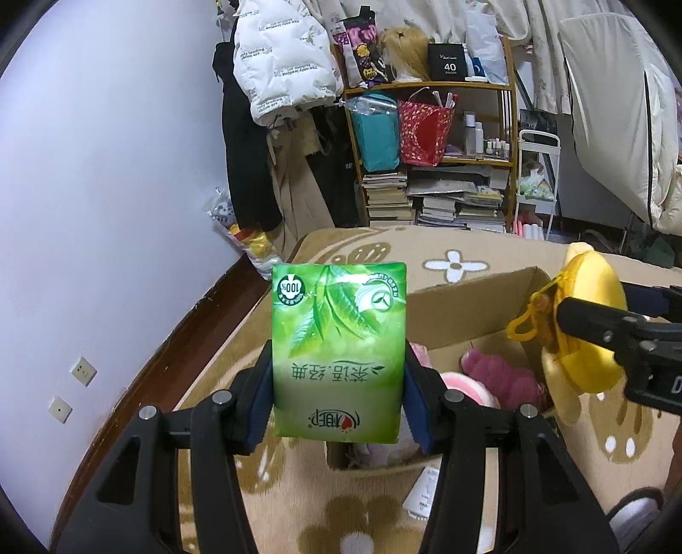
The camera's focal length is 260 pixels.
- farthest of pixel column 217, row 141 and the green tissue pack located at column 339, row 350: pixel column 217, row 141
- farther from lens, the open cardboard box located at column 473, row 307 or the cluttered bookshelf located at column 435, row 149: the cluttered bookshelf
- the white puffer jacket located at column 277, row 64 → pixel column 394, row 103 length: 46.5 cm
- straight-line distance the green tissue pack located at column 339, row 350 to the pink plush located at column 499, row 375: 21.7 cm
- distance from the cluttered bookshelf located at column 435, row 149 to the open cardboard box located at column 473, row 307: 81.8 cm
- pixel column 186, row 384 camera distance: 90.2 cm
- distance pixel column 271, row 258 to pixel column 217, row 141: 62.4 cm
